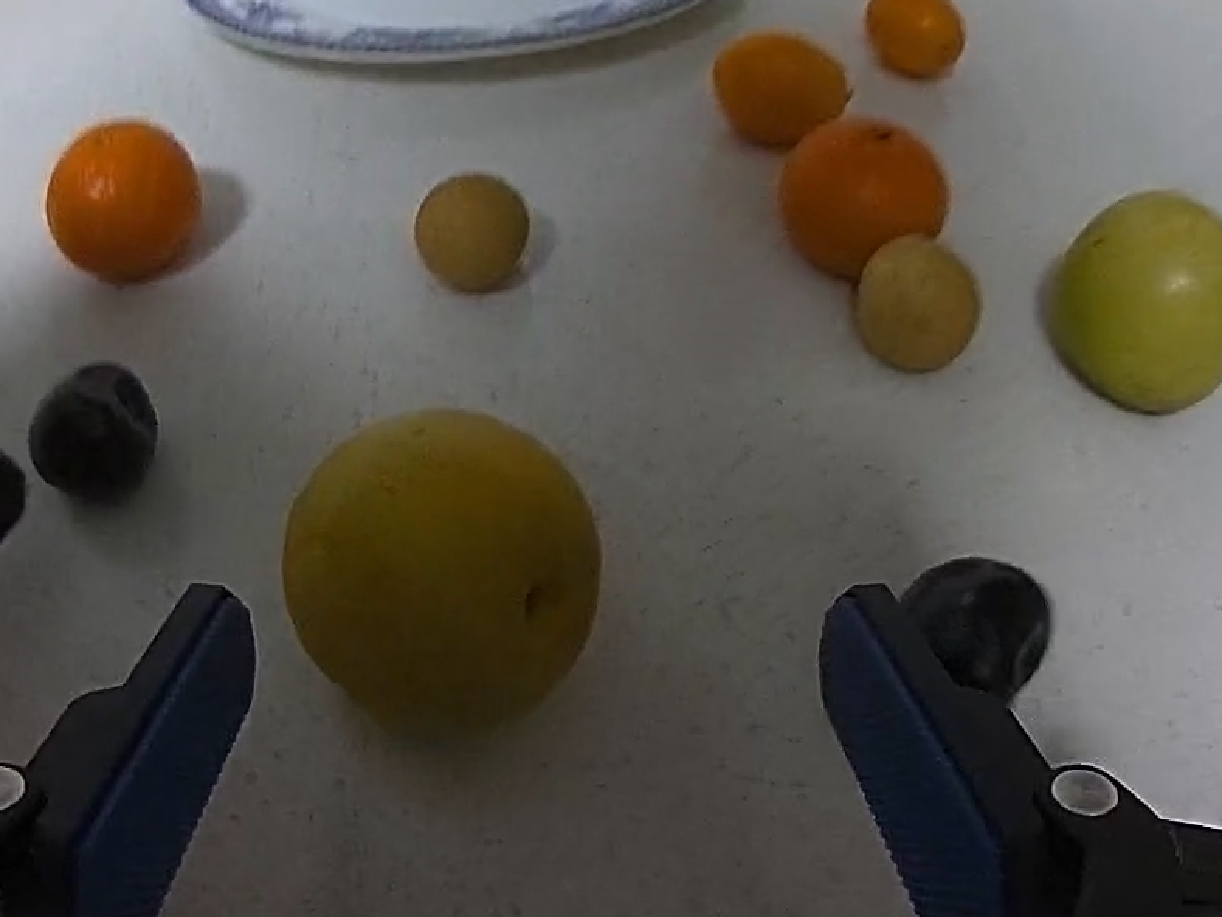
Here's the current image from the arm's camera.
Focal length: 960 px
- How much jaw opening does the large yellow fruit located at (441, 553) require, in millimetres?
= 46
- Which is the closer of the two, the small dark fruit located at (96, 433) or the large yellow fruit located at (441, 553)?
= large yellow fruit
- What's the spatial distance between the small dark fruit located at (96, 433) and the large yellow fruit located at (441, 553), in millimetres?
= 83
